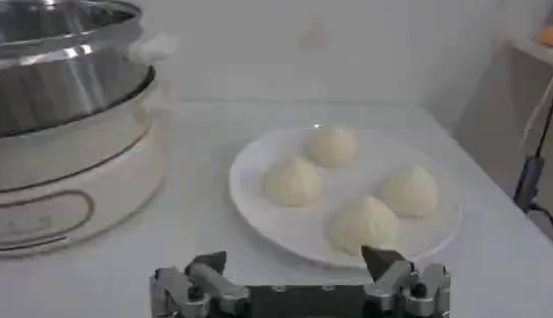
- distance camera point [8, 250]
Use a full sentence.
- Point [8, 250] sits 34.6cm from the camera.
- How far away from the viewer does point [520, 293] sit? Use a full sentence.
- From where the picture was taken, point [520, 293] is about 33.8cm away.
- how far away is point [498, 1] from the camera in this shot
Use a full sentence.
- The estimated depth of point [498, 1] from the camera is 63.3cm.
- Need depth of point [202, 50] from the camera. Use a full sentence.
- The range from the camera to point [202, 50] is 66.1cm.
